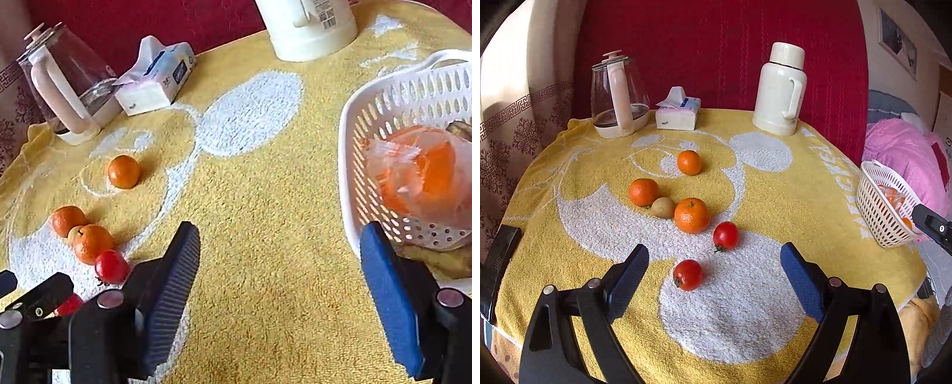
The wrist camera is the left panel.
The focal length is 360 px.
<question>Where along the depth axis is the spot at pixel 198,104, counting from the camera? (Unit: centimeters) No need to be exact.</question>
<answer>About 48 cm.</answer>
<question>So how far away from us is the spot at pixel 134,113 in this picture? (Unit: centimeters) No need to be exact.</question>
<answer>About 55 cm.</answer>
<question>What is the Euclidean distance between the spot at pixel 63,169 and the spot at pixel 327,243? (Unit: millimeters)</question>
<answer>About 440 mm.</answer>
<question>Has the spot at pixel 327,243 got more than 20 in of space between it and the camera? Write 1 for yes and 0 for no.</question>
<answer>0</answer>
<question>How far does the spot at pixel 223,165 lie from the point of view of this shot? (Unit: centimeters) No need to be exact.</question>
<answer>About 36 cm.</answer>
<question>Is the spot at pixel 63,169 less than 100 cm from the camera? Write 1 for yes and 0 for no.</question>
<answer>1</answer>
